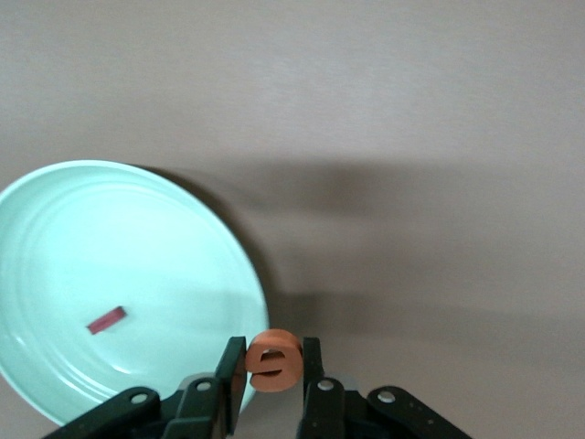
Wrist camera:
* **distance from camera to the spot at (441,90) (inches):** 8
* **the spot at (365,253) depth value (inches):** 9
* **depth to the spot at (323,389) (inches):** 5
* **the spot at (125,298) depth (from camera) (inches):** 10
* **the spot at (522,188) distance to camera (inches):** 8
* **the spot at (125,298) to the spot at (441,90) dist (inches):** 9
